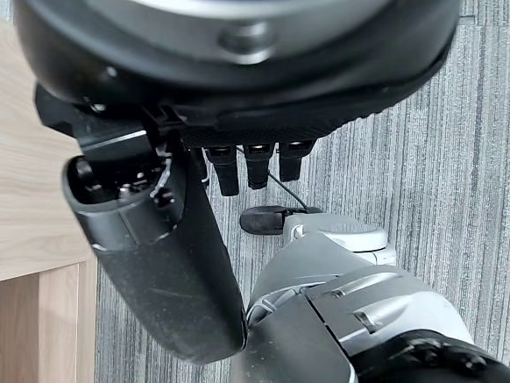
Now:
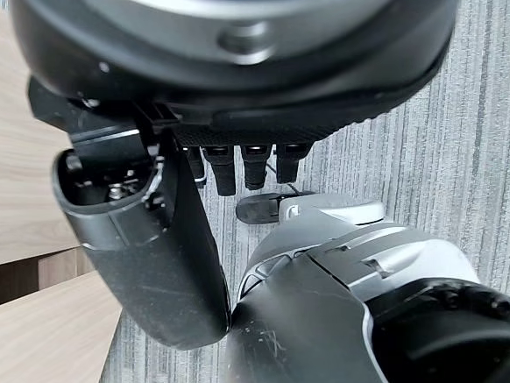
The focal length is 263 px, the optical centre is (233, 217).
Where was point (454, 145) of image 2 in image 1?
[453, 163]
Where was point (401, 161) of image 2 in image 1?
[402, 178]
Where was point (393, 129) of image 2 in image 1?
[393, 147]
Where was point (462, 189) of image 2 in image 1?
[462, 206]
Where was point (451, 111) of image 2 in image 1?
[449, 131]
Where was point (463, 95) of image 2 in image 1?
[460, 115]
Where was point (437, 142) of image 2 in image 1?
[437, 160]
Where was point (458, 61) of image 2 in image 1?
[455, 83]
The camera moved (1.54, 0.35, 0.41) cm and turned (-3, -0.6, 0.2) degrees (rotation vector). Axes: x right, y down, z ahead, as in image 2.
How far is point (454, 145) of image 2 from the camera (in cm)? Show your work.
In image 1: (453, 163)
Lens distortion: small
Corrected for the turn = (453, 163) rotated by (3, 0.6, -0.2) degrees = (460, 147)
Disparity in x = 460 - 454 = 6 px, too small to triangulate
Estimated depth: about 54.4 cm
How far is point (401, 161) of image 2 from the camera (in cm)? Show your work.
In image 1: (402, 178)
Lens distortion: small
Corrected for the turn = (402, 178) rotated by (3, 0.6, -0.2) degrees = (407, 163)
Disparity in x = 407 - 401 = 6 px, too small to triangulate
Estimated depth: about 56.2 cm
